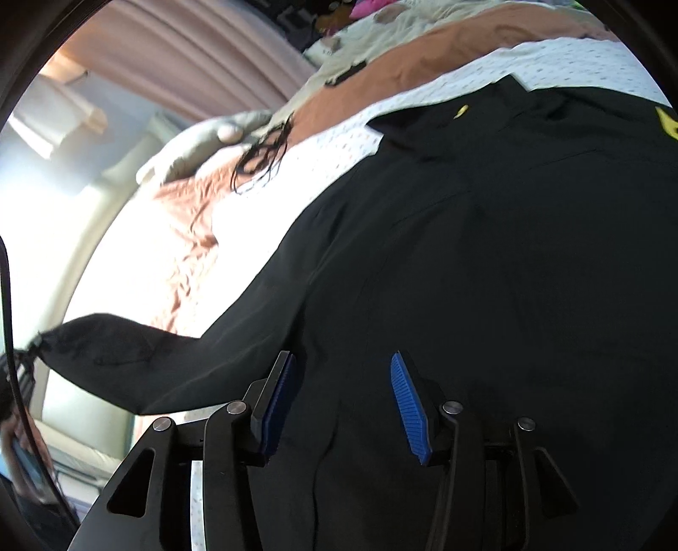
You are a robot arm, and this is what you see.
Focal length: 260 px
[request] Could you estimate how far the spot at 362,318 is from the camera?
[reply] Approximately 21.1 centimeters.
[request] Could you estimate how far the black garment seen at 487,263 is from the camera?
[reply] Approximately 16.6 centimeters.
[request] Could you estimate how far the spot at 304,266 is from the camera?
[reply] Approximately 30.0 centimeters.
